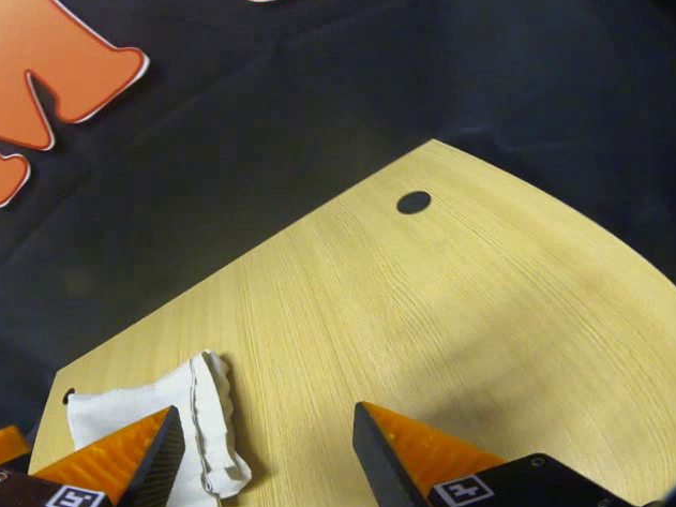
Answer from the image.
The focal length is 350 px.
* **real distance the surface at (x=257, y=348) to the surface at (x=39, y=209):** 42.5 centimetres
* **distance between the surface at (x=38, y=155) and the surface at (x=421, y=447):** 55.7 centimetres
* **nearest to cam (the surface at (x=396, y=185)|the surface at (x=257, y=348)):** The surface at (x=257, y=348)
